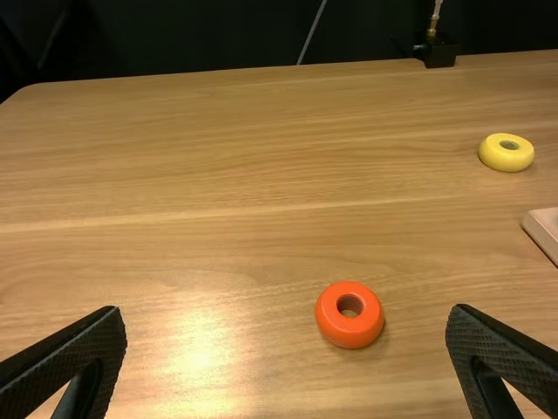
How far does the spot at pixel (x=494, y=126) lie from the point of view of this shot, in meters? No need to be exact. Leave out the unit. 0.40
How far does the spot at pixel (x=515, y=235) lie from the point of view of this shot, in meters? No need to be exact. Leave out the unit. 0.28
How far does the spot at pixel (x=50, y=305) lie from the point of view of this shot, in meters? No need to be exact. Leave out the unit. 0.25
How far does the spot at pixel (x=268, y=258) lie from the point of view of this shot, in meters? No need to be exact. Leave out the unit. 0.27
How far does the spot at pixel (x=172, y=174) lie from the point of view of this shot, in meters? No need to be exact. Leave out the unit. 0.36
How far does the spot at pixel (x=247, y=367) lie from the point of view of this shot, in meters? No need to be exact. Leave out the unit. 0.21
